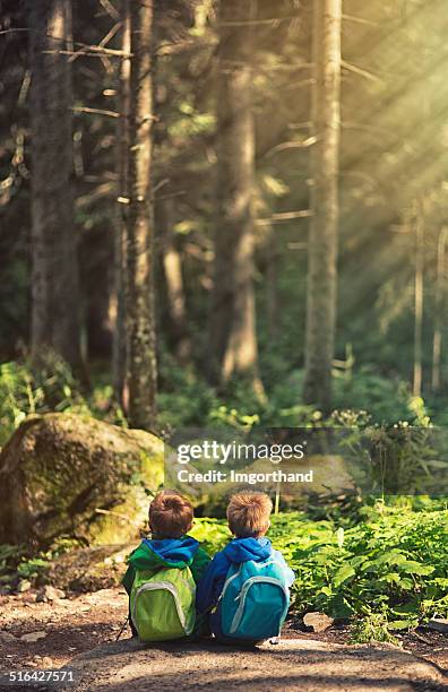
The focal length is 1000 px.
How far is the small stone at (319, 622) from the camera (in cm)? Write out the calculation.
Edges: (302, 620), (333, 620)
Actual size ~ 23.0 cm
Apparent size = 333 - 302 = 31 px
Distance from the camera = focal length * actual size / apparent size = 1000 * 23.0 / 31 = 741.9 cm
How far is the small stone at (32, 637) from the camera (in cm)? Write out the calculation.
Edges: (20, 640), (47, 633)
Actual size ~ 21.4 cm
Apparent size = sqrt((47 - 20)**2 + (640 - 633)**2) = 28 px
Distance from the camera = focal length * actual size / apparent size = 1000 * 21.4 / 28 = 764.3 cm
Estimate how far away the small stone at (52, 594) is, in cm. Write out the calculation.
Edges: (37, 593), (65, 596)
Actual size ~ 24.8 cm
Apparent size = sqrt((65 - 37)**2 + (596 - 593)**2) = 28 px
Distance from the camera = focal length * actual size / apparent size = 1000 * 24.8 / 28 = 885.7 cm
